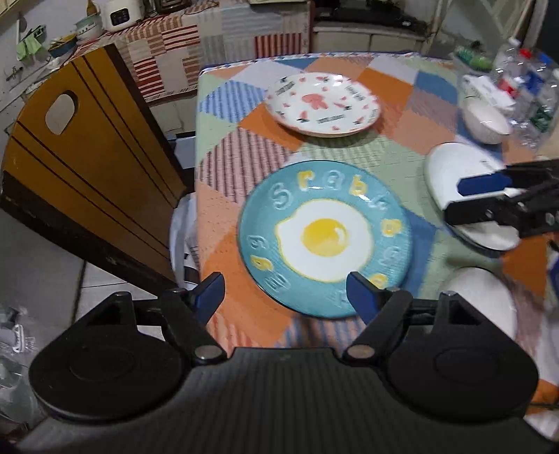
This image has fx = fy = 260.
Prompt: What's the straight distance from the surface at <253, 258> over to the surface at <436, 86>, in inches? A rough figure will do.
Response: distance from the surface at <253, 258> to the surface at <436, 86> is roughly 24 inches

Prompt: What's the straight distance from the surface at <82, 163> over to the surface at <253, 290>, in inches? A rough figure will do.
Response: distance from the surface at <82, 163> to the surface at <253, 290> is roughly 14 inches

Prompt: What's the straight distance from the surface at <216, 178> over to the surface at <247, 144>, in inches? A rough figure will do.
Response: distance from the surface at <216, 178> to the surface at <247, 144> is roughly 3 inches

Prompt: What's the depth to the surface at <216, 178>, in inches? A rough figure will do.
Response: From where the picture was taken, the surface at <216, 178> is about 14 inches away.

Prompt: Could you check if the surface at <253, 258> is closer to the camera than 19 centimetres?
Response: no

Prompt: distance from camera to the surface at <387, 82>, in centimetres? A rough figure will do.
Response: The estimated depth of the surface at <387, 82> from the camera is 51 centimetres.

